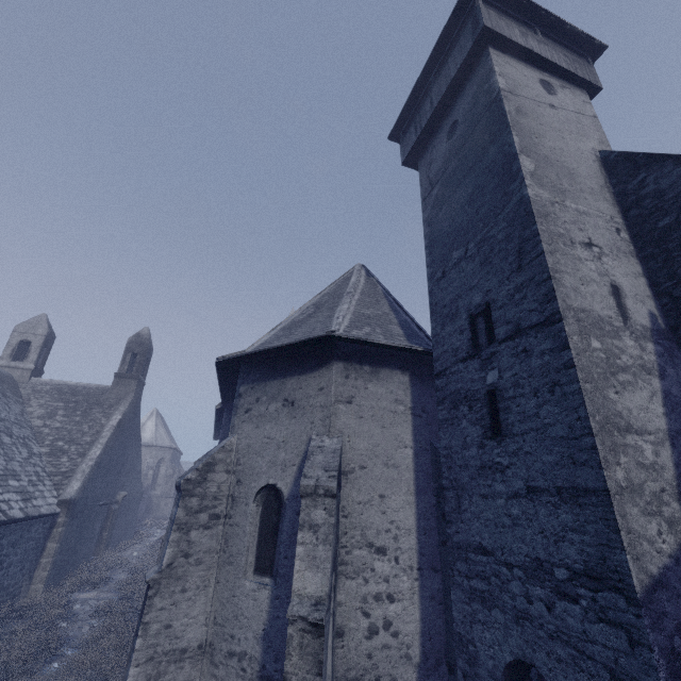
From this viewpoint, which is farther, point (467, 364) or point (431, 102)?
point (431, 102)

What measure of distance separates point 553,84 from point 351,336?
7.93 metres

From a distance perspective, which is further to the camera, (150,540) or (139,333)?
(150,540)

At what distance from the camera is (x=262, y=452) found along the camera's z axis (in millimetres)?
8352

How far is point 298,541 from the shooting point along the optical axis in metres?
5.93

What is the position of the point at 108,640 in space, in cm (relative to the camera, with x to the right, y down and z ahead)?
(-569, 733, 834)

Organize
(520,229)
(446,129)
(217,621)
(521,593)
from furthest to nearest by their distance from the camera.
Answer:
(446,129), (217,621), (520,229), (521,593)

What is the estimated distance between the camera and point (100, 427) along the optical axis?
56.5 feet

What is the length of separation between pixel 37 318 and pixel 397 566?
2482 centimetres

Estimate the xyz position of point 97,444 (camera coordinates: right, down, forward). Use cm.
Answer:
(-1133, 483, 1587)

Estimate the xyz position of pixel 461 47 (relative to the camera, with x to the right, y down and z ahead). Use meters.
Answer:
(3.04, -7.39, 8.58)

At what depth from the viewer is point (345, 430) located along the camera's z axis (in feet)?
25.0

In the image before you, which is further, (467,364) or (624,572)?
(467,364)

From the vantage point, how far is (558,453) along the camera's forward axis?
4.69 meters

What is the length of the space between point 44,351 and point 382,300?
2189cm

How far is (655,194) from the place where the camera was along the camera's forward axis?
6.31 m

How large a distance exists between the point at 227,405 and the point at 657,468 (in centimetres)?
1412

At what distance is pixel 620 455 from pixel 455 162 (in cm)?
735

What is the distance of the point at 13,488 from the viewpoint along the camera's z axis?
10.9 metres

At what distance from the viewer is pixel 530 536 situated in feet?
16.0

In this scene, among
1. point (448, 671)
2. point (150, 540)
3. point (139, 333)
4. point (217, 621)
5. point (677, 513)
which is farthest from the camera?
point (150, 540)

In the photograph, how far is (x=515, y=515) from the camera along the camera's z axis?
5.19 meters

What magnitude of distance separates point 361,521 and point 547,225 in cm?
660
